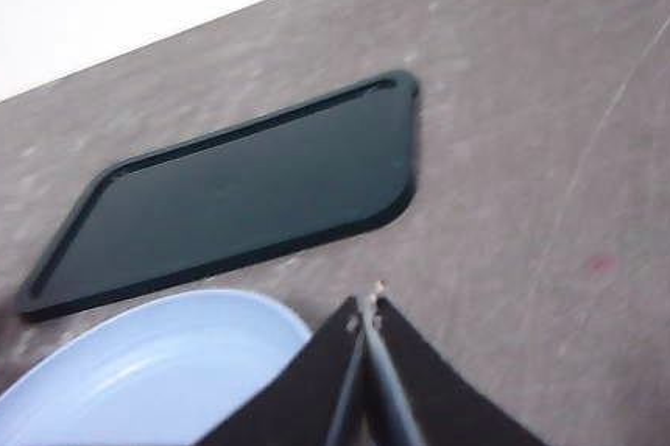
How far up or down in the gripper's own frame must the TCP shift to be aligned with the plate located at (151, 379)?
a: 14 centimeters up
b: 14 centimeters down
b
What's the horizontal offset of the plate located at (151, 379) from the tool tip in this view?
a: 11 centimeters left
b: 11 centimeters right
a
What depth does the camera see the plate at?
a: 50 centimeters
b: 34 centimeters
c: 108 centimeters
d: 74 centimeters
b
